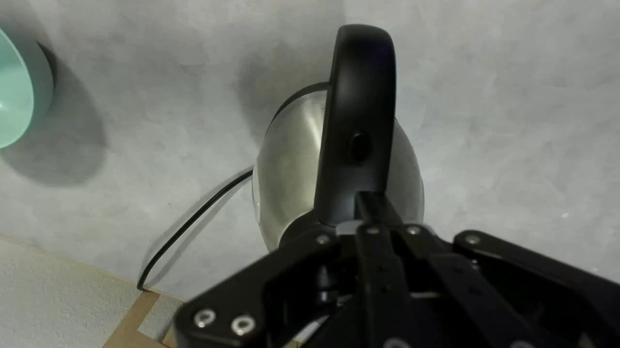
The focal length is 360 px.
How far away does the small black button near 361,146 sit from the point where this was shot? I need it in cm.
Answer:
20.2
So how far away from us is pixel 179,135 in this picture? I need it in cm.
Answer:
44.3
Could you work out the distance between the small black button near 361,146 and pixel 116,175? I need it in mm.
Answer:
393
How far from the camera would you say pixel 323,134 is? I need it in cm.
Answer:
21.4
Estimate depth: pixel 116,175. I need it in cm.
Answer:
47.0
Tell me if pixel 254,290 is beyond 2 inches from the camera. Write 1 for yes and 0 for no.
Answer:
1
